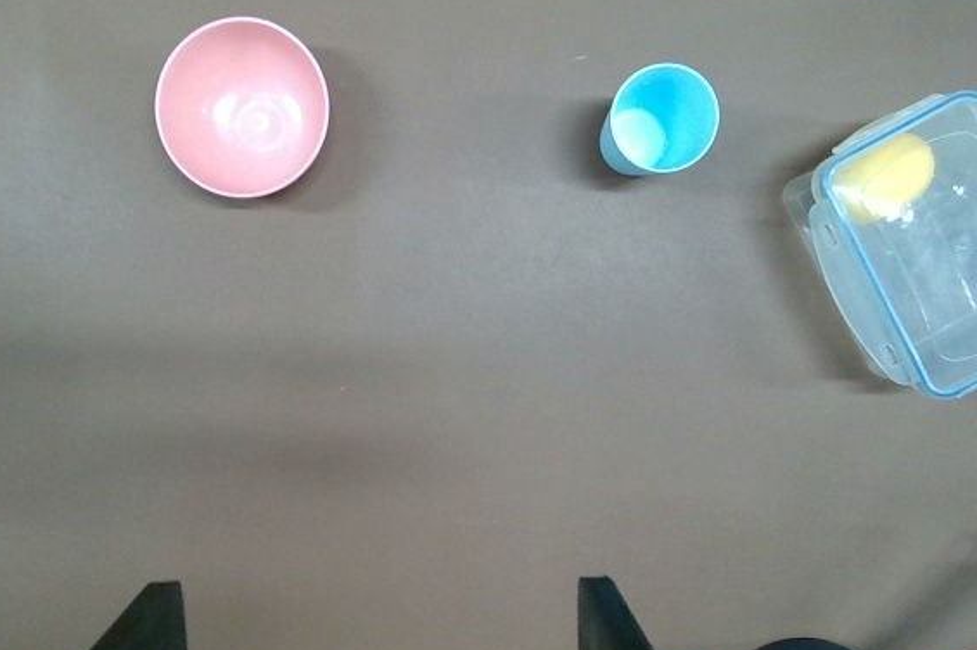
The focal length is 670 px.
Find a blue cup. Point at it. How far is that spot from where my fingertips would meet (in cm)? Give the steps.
Where the fingertips would meet: pixel (383, 586), depth ≈ 16.4 cm
Blue cup: pixel (664, 120), depth ≈ 53.0 cm
Forward = object depth − fingertip depth = 53.0 − 16.4 = 36.6 cm
Right of the fingertips ≈ 19.9 cm
Down from the fingertips ≈ -23.7 cm
Straight-line distance = √(forward² + right² + down²) = √(36.6² + 19.9² + (-23.7)²) = 47.9 cm
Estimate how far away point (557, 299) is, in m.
0.558
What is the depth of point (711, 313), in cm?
55.5
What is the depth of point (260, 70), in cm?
52.6
